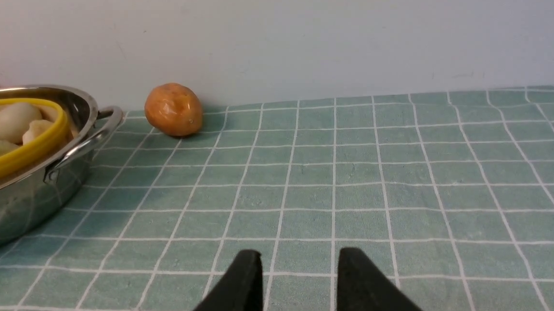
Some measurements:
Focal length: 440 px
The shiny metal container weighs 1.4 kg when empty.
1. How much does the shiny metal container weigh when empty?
It weighs 1.4 kg when empty.
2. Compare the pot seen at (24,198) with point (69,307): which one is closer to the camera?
Between point (69,307) and the pot seen at (24,198), the nearer to the camera turns out to be point (69,307).
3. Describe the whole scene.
A table covered with a grey-green cloth with a pale grid pattern stands against a plain light wall. A shiny metal pot at the left edge has a yellow bowl-like item with pale lumps inside it, and a round orange-brown object sits near the back of the table. Two dark gripper fingers show at the bottom edge, and most of the cloth is empty.
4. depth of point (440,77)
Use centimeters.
Relative to the camera, point (440,77) sits at a depth of 55.8 centimeters.
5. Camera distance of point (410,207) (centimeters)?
The estimated depth of point (410,207) from the camera is 38.9 centimeters.
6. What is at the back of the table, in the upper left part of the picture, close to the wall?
It is a round, orange-brown object that looks like a small pumpkin.
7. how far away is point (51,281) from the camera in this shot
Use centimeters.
Seen from the camera, point (51,281) lies at a depth of 36.2 centimeters.
